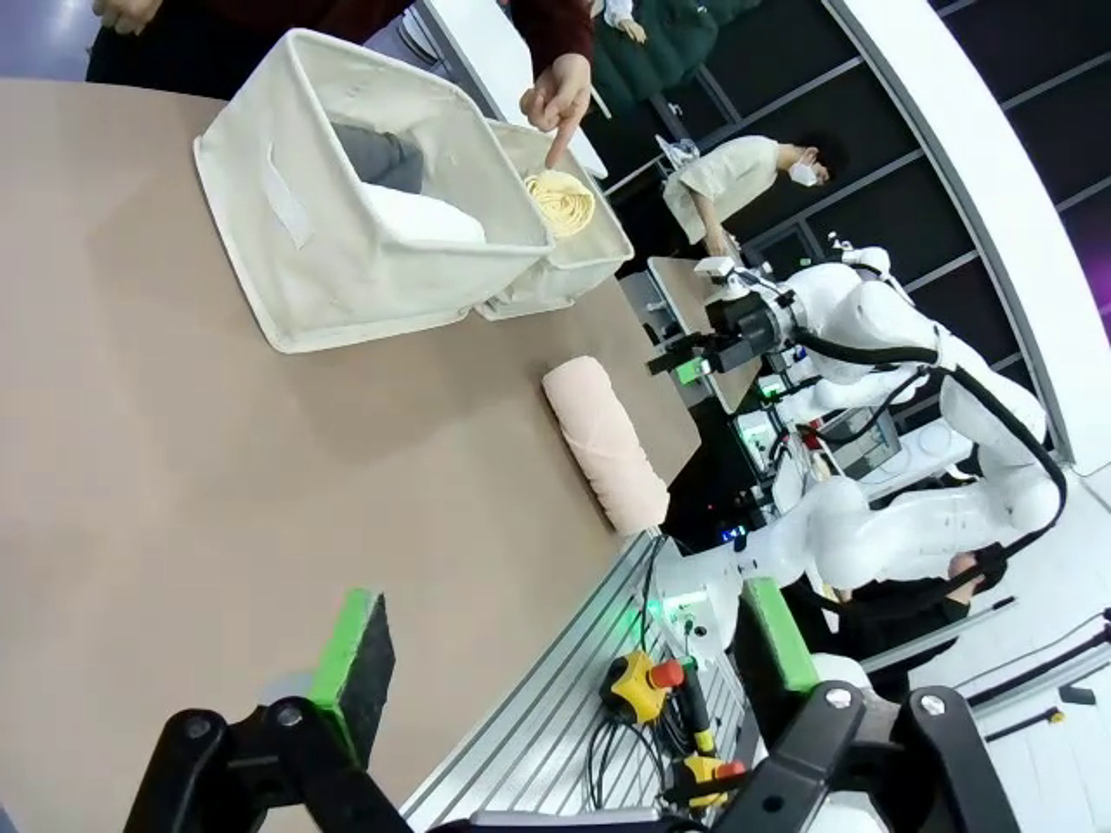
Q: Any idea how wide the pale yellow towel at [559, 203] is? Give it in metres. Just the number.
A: 0.055
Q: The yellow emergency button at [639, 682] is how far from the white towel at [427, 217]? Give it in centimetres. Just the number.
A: 64.7
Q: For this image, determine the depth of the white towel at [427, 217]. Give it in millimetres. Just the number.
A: 548
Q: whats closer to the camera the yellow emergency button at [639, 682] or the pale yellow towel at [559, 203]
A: pale yellow towel
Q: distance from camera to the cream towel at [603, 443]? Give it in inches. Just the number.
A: 28.0
